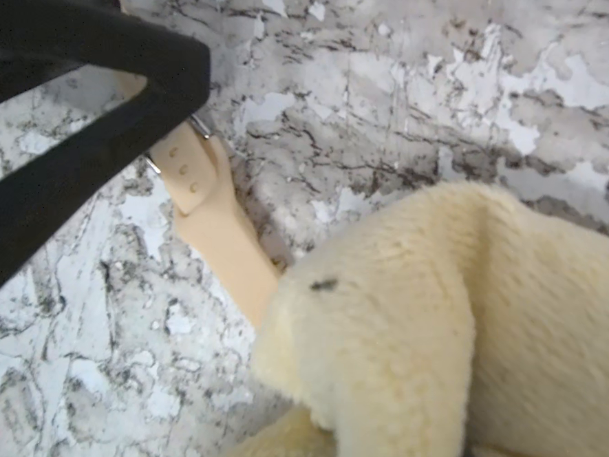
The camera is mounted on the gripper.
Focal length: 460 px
In this picture, how far from the camera is the surface at (279, 412)? about 5.0 inches
Distance of the surface at (453, 73) from the lens? about 4.0 inches
what depth is the surface at (54, 228) at about 3.6 inches
Depth to the surface at (241, 296), please. about 5.1 inches
What is the distance between the camera and the surface at (42, 124)? about 6.2 inches
How far off is the surface at (257, 39) from whoever took this picture? about 4.9 inches
What's the distance from my viewpoint to the surface at (336, 229)? about 4.6 inches
What distance is there between the surface at (336, 229) and the surface at (42, 124)? about 4.0 inches
